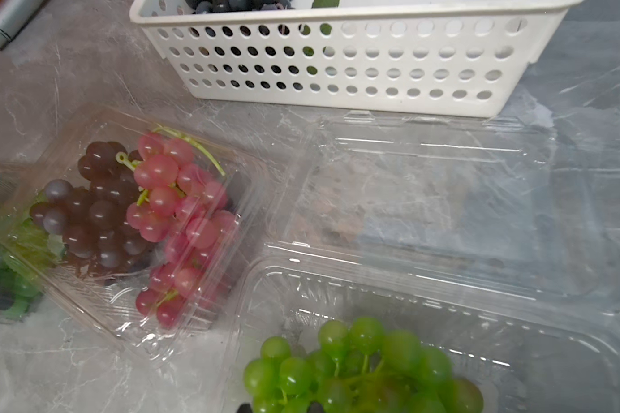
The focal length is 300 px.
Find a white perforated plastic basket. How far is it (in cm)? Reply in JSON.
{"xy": [442, 55], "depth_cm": 18.1}
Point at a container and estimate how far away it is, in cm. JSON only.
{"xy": [27, 241], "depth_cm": 21.7}
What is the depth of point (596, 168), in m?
0.195
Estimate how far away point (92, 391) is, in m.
0.232
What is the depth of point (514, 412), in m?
0.165
